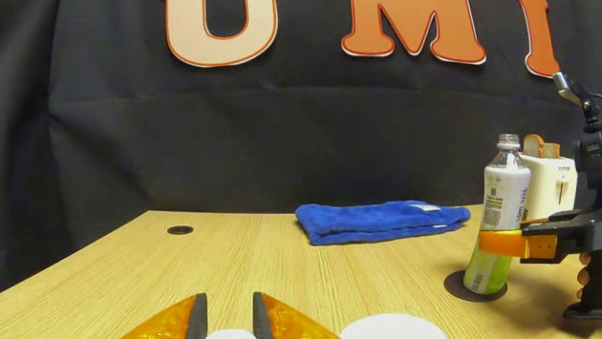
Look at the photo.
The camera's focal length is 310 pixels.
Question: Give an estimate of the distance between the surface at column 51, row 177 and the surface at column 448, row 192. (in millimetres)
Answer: 985 millimetres.

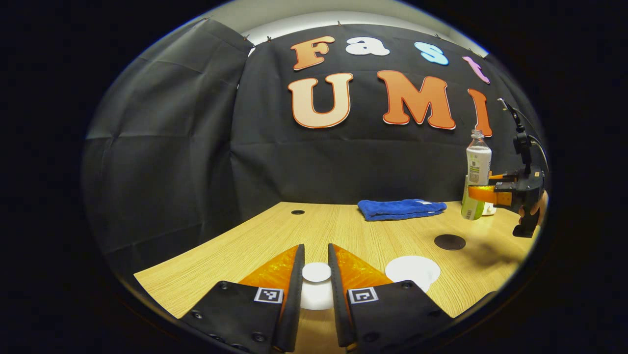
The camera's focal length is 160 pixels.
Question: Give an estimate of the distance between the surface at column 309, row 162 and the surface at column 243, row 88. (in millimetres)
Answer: 594 millimetres.

